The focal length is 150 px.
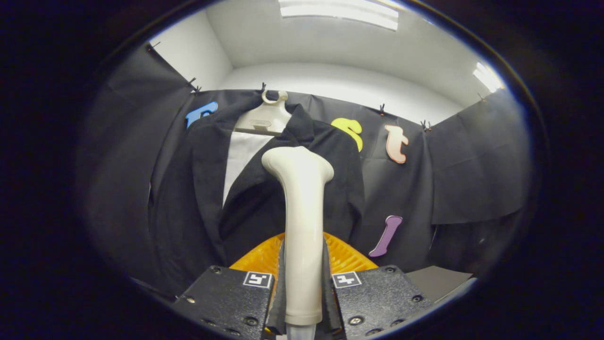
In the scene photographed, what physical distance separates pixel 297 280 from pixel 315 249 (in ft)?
0.103

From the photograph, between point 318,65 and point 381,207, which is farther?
point 318,65

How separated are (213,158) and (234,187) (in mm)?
83

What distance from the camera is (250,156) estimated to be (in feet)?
0.779

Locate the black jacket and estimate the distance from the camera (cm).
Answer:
[264, 199], 21.0 cm

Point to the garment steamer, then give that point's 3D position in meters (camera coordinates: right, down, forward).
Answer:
[300,226], at (-0.004, 0.049, 0.112)

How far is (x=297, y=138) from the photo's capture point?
253mm

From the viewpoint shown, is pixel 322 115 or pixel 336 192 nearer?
pixel 336 192

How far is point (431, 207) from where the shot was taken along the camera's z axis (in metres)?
0.668

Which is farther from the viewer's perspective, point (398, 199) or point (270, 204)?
point (398, 199)

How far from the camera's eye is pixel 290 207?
4.92 inches

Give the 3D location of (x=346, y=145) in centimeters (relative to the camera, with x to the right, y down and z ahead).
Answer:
(7.7, -5.8, 28.3)

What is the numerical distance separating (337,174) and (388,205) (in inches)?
24.59

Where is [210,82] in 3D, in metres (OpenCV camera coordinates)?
(-1.293, -1.380, 1.372)

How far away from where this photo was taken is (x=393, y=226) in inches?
26.75

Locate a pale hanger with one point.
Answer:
(266,118)

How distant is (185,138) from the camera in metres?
0.239

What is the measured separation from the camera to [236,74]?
1.627m

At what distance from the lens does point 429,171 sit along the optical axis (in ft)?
2.393
